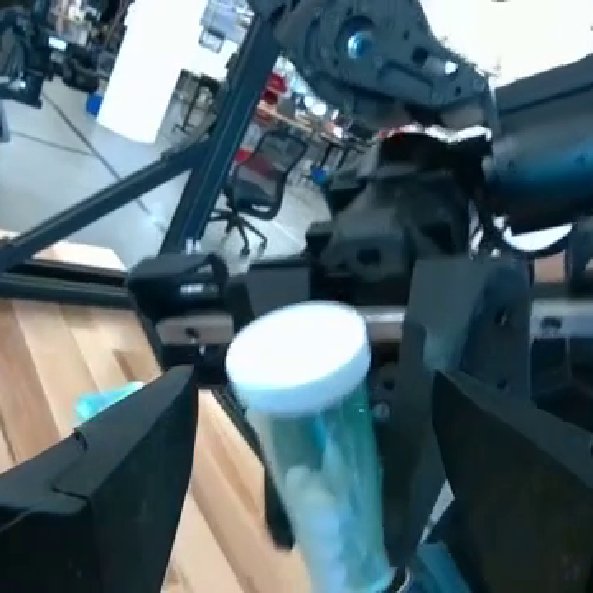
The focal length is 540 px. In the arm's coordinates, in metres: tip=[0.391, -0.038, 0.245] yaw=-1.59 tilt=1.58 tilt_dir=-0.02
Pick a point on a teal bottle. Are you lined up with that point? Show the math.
Teal bottle: pixel (326, 437)
Where the gripper would land if it went straight down: (326, 393)
Error right in the picture ≈ 0.000 m
Error up in the picture ≈ -0.012 m
Picture right, in the arm's axes = (cos(yaw), sin(yaw)) = (cos(-1.59), sin(-1.59)) = (-0.019, -1.000)
Picture up, in the arm's axes = (-sin(yaw), cos(yaw)) = (1.000, -0.019)
Move = error right · picture right + error up · picture up = 0.000 · (-0.019, -1.000) + (-0.012) · (1.000, -0.019) = (-0.012, 0.000) m
New position = tip + move = (0.391, -0.038) + (-0.012, 0.000) = (0.379, -0.038) m
Distance to move = √((-0.012)² + 0.000²) = 0.012 m
Lined up (within 0.02 m)? 0.012 < 0.02, so yes
